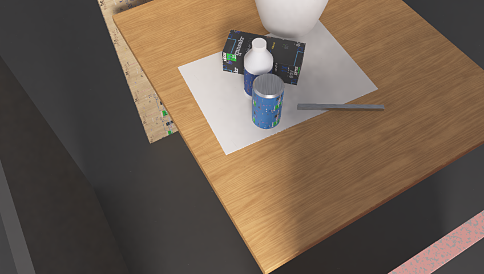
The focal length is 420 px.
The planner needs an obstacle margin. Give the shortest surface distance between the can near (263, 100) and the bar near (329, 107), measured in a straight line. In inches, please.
Around 1.8 inches
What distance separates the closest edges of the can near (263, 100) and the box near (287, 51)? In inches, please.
Around 3.1 inches
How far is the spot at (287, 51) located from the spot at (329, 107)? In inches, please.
Around 6.5 inches
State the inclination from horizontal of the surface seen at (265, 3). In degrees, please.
Around 82°
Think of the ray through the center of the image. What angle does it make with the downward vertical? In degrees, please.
Around 32°
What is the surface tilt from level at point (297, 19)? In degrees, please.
Around 79°
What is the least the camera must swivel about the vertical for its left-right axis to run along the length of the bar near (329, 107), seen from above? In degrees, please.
Around 1°
